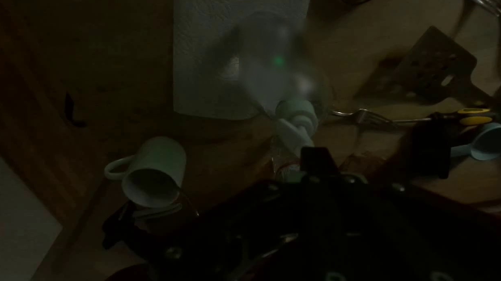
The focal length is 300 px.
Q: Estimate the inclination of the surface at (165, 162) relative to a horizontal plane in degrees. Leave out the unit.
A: 85
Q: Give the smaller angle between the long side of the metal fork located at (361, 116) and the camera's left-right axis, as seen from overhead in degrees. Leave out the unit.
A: 13
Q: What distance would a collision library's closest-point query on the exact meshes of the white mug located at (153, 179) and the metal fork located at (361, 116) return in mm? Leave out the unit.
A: 245
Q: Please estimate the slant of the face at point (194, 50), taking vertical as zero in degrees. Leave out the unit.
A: 88
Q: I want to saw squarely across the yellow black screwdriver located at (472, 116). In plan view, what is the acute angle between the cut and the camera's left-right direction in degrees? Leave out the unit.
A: 89
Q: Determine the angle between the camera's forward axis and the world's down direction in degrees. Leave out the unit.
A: 35
